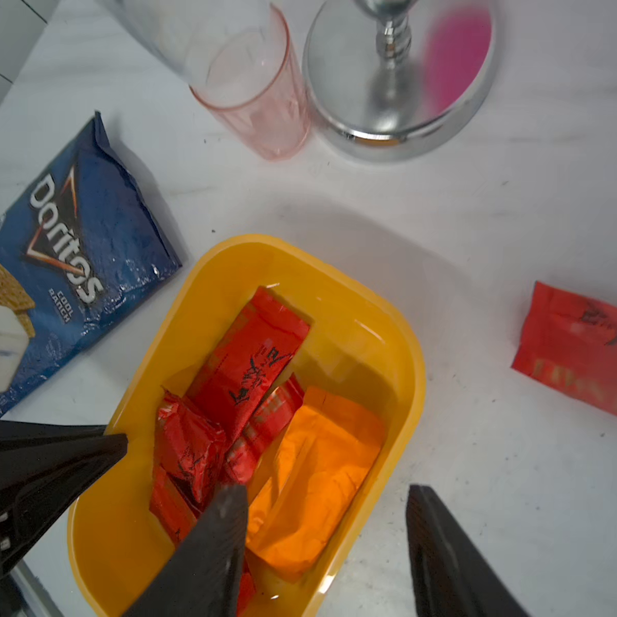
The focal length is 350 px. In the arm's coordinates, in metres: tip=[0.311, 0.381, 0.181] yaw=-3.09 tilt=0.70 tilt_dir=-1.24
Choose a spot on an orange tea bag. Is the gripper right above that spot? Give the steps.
Orange tea bag: at (334, 433)
Spot straight below the gripper: (378, 437)
Gap right in the picture ~ -0.025 m
Gap up in the picture ~ 0.002 m
Picture right, in the arm's axes = (cos(yaw), sin(yaw)) = (cos(-3.09), sin(-3.09)) = (-0.999, -0.052)
Picture up, in the arm's axes = (-sin(yaw), cos(yaw)) = (0.052, -0.999)
Move = gap right * picture right + gap up * picture up = -0.025 * (-0.999, -0.052) + 0.002 * (0.052, -0.999) = (0.025, -0.001) m
Goal = tip + move = (0.311, 0.381) + (0.025, -0.001) = (0.336, 0.380) m
Length of the move = sqrt(0.025**2 + (-0.001)**2) = 0.025 m
Lined up (within 0.02 m)? 0.025 >= 0.02, so no
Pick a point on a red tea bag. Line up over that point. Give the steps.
Red tea bag: at (269, 420)
Spot straight below the gripper: (378, 437)
Gap right in the picture ~ -0.079 m
Gap up in the picture ~ 0.006 m
Picture right, in the arm's axes = (cos(yaw), sin(yaw)) = (cos(-3.09), sin(-3.09)) = (-0.999, -0.052)
Picture up, in the arm's axes = (-sin(yaw), cos(yaw)) = (0.052, -0.999)
Move = gap right * picture right + gap up * picture up = -0.079 * (-0.999, -0.052) + 0.006 * (0.052, -0.999) = (0.079, -0.002) m
Goal = tip + move = (0.311, 0.381) + (0.079, -0.002) = (0.390, 0.379) m
Length of the move = sqrt(0.079**2 + (-0.002)**2) = 0.079 m
Lined up to begin with (within 0.02 m)? 0.079 >= 0.02, so no
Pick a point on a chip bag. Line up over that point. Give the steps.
Chip bag: at (74, 255)
Spot straight below the gripper: (378, 437)
Gap right in the picture ~ -0.267 m
Gap up in the picture ~ 0.134 m
Picture right, in the arm's axes = (cos(yaw), sin(yaw)) = (cos(-3.09), sin(-3.09)) = (-0.999, -0.052)
Picture up, in the arm's axes = (-sin(yaw), cos(yaw)) = (0.052, -0.999)
Move = gap right * picture right + gap up * picture up = -0.267 * (-0.999, -0.052) + 0.134 * (0.052, -0.999) = (0.274, -0.120) m
Goal = tip + move = (0.311, 0.381) + (0.274, -0.120) = (0.585, 0.261) m
Length of the move = sqrt(0.274**2 + (-0.120)**2) = 0.299 m
Lined up to begin with (within 0.02 m)? 0.299 >= 0.02, so no
